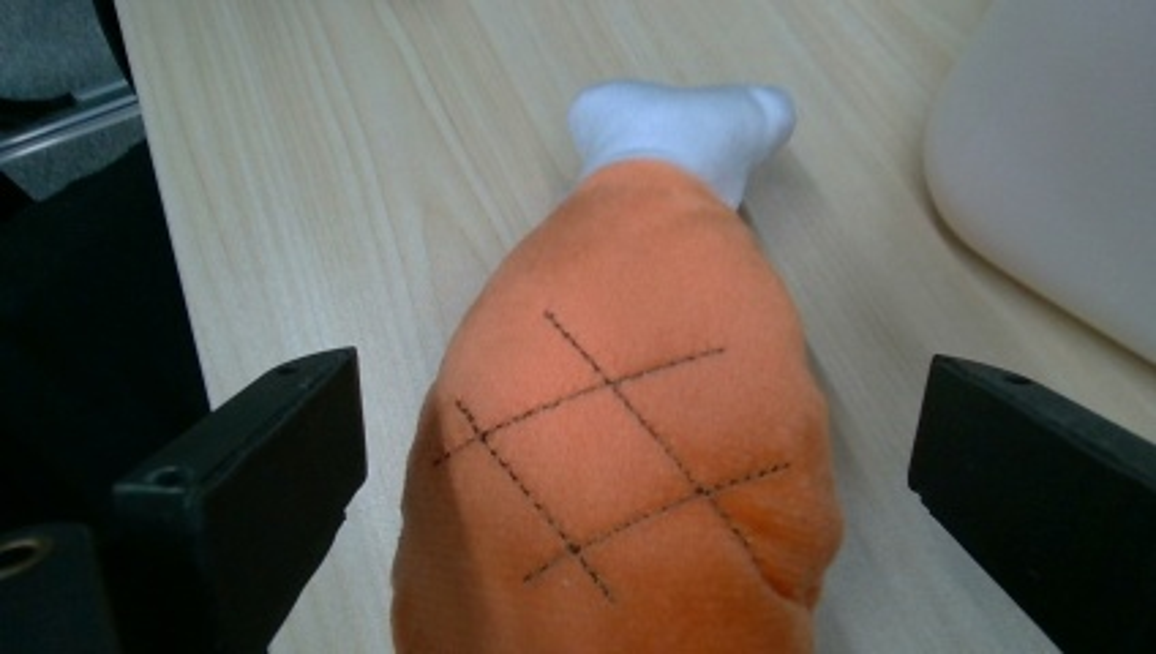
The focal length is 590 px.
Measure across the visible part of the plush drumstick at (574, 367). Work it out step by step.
True span ~ 6.3 cm
Endpoints: (440, 367), (808, 367)
Apparent span = 808 - 440 = 368 px
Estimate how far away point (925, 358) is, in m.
0.14
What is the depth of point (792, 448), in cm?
9.1
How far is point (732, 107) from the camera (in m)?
0.13
